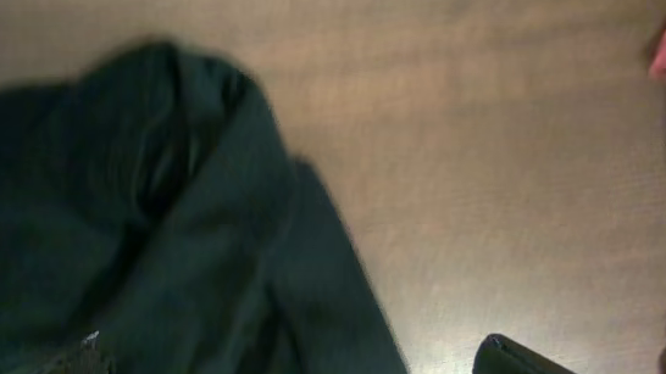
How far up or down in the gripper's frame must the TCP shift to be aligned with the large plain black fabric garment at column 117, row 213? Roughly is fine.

down 43 millimeters

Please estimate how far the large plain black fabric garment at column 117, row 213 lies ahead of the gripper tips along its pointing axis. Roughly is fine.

170 millimeters

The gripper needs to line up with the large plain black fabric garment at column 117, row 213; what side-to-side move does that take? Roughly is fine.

left 119 millimeters

